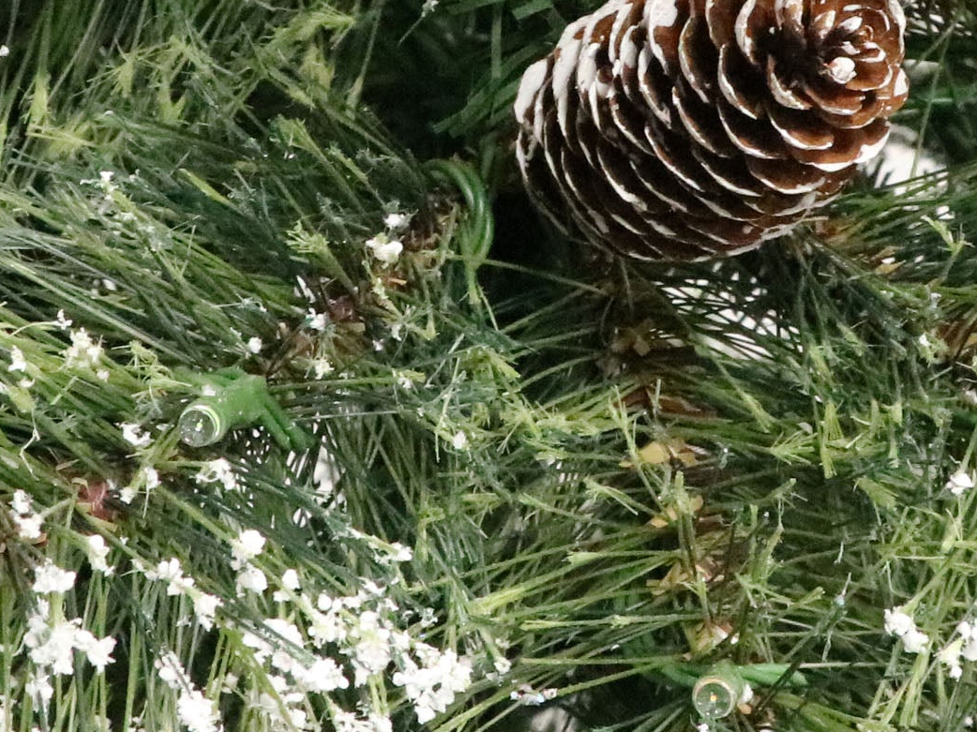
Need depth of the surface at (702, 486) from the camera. 0.575 metres
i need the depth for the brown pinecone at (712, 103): 0.540 metres
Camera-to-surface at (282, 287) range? 0.555 metres
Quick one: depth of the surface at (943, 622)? 0.538 metres
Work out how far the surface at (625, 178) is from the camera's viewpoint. 0.552 metres
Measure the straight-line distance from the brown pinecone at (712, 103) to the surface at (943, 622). 0.083 metres
